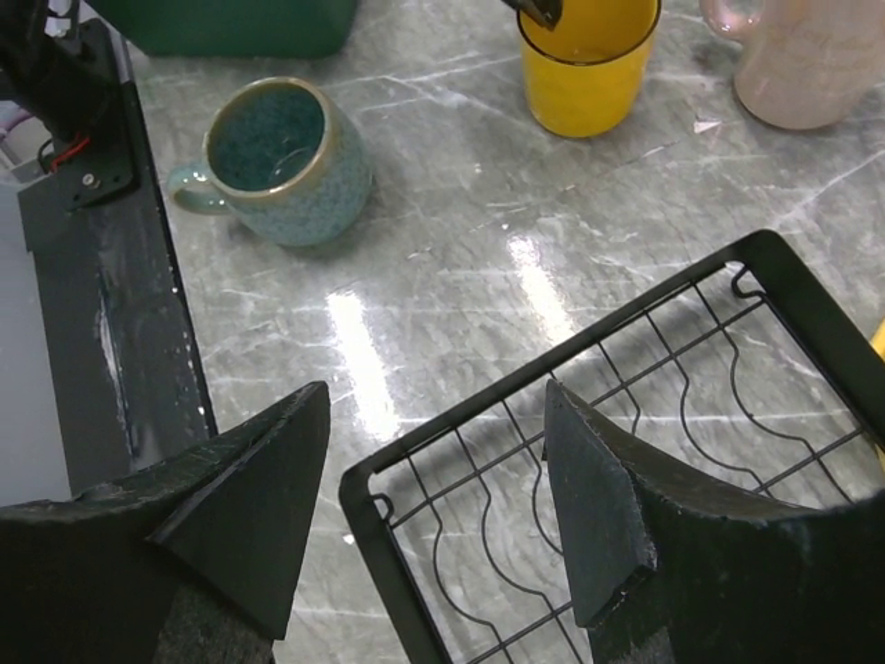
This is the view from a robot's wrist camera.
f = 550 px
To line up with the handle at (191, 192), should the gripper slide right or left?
left
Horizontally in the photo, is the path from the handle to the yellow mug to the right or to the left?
right
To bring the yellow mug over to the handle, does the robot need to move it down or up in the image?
down
